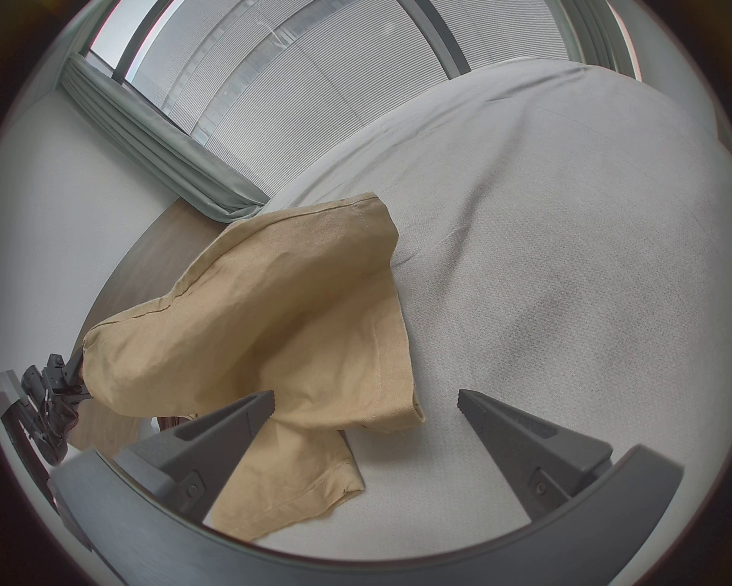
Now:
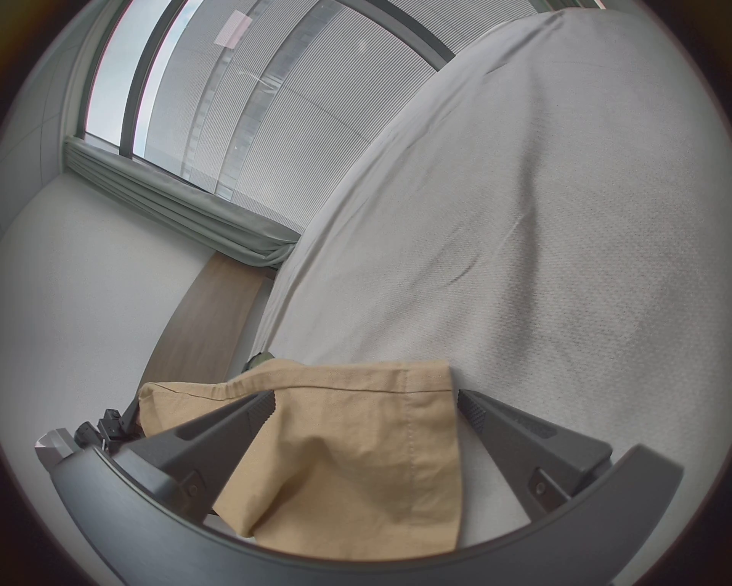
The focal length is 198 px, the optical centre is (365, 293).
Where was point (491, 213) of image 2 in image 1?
[438, 221]
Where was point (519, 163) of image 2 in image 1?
[473, 188]
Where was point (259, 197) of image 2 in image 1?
[237, 150]
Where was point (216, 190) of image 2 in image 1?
[192, 132]
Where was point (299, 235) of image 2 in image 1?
[268, 198]
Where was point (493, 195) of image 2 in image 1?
[444, 208]
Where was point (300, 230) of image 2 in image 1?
[270, 193]
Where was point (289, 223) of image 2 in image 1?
[260, 184]
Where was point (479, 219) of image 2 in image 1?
[428, 223]
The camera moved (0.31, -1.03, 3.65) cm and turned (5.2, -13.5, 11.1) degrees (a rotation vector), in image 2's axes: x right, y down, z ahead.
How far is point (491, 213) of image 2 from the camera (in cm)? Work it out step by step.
Same point in image 1: (438, 221)
Lens distortion: too large to triangulate
Depth ≈ 11.9 cm
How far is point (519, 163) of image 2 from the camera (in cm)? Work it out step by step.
Same point in image 1: (473, 188)
Lens distortion: too large to triangulate
Depth ≈ 10.8 cm
